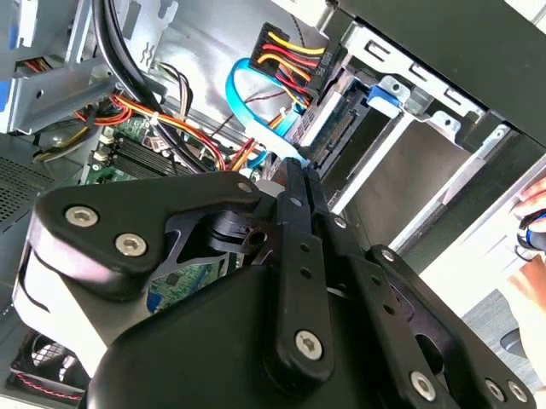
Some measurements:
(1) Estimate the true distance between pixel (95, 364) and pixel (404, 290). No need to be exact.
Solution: 9cm
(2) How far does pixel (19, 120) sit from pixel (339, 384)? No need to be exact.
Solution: 21cm
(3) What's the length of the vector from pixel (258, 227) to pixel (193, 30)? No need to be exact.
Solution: 25cm
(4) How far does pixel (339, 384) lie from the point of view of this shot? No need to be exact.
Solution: 7cm
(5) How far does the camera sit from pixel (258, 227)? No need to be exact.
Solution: 11cm
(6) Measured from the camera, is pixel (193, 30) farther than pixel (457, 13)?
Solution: Yes
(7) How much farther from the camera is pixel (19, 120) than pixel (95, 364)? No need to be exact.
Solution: 12cm
